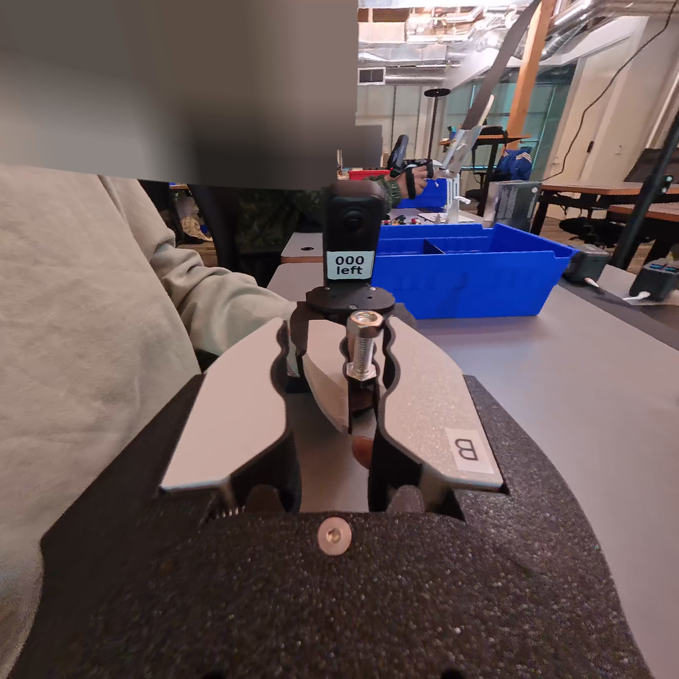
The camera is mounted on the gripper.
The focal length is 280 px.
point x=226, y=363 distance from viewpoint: 3.8 in.
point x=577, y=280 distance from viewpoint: 21.7 in.
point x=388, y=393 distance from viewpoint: 3.4 in.
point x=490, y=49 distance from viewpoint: 190.1 in.
